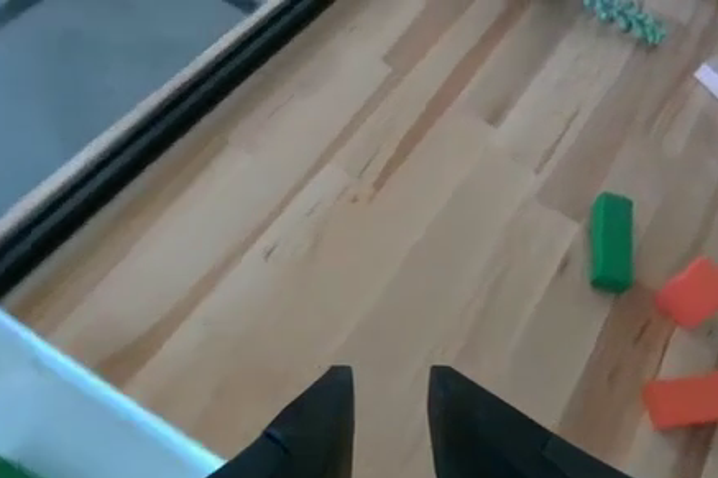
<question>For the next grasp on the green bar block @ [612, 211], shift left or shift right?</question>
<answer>Right.</answer>
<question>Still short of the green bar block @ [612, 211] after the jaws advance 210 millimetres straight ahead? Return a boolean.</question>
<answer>True</answer>
